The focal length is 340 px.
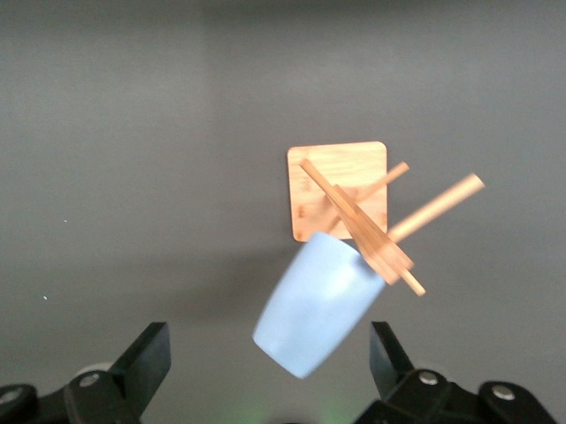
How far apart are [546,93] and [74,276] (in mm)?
870

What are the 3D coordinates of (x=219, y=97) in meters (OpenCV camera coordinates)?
(-0.107, -0.189, 0.556)

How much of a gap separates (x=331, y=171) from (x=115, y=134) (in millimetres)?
366

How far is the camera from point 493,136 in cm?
56.4

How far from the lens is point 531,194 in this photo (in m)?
0.582

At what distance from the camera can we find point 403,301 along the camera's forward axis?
2.048 ft

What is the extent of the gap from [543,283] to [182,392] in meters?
0.708

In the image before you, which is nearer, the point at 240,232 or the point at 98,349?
the point at 240,232

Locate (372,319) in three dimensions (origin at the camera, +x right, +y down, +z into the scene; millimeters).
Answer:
(161, 196, 632)

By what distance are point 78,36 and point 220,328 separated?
548 millimetres

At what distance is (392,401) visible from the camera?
0.307ft

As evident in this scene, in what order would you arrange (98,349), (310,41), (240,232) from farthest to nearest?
(98,349)
(240,232)
(310,41)

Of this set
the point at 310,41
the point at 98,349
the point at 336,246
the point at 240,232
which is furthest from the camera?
the point at 98,349

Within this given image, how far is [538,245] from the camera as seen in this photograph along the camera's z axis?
0.600 metres

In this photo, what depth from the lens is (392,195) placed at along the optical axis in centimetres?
58.6

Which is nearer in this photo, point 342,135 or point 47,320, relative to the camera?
point 342,135

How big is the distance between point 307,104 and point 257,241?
24.7 centimetres

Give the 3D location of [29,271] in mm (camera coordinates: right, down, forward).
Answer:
(-469, 107, 620)

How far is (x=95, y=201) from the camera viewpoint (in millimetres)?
593

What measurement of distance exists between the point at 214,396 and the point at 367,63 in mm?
670

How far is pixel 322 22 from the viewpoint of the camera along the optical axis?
532 millimetres

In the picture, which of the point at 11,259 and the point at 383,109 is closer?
the point at 383,109

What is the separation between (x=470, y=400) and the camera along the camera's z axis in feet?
0.334
